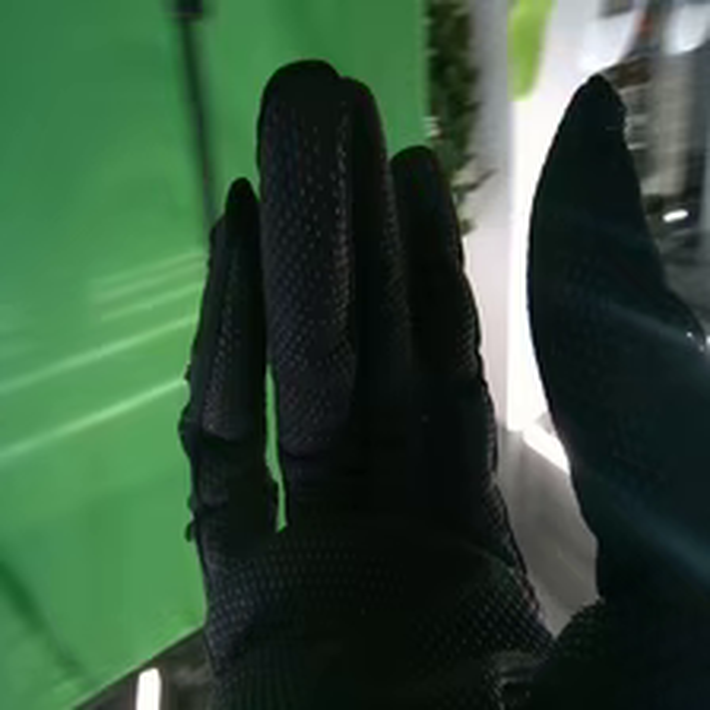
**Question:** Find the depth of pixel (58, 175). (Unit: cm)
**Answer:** 96 cm

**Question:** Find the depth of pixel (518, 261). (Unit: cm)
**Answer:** 269 cm

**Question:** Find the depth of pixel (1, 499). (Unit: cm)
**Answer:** 101 cm

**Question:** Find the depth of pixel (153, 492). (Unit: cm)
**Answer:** 119 cm

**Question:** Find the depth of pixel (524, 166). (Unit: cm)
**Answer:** 256 cm

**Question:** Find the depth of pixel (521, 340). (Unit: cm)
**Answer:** 287 cm

